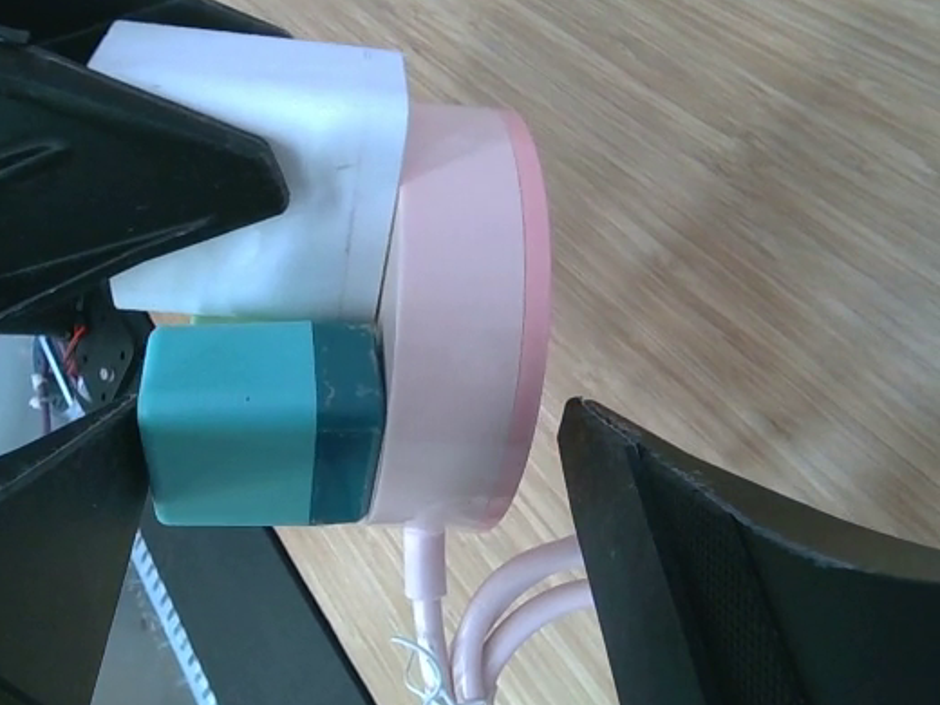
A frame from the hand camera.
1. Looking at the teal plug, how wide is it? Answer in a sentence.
Width-wise, the teal plug comes in at 4.2 centimetres.
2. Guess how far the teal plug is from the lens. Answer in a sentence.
The depth of the teal plug is 12.2 centimetres.
